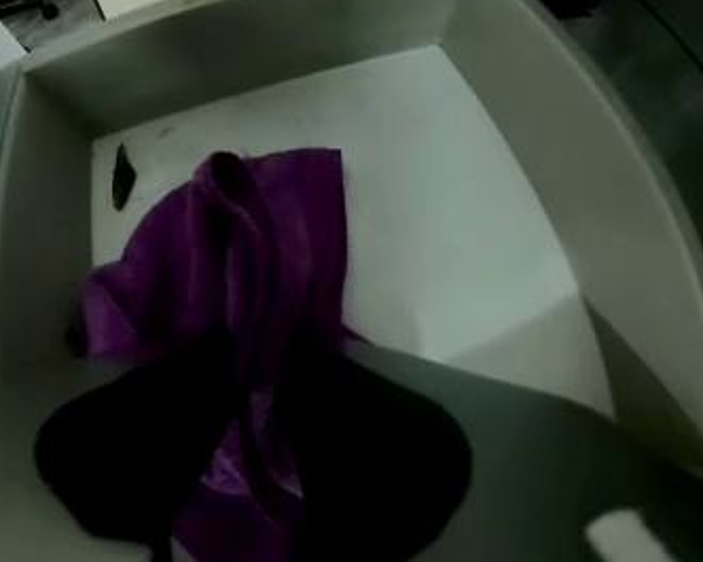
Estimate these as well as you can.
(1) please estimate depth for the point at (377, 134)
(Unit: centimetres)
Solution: Around 13.3 cm.
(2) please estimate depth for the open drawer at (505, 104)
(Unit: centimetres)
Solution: Around 12.6 cm.
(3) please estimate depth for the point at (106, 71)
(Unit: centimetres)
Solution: Around 8.5 cm.
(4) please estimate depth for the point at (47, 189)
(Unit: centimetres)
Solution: Around 8.8 cm.
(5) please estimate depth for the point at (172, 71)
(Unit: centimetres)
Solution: Around 10.0 cm.
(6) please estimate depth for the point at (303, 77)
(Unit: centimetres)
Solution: Around 13.3 cm.
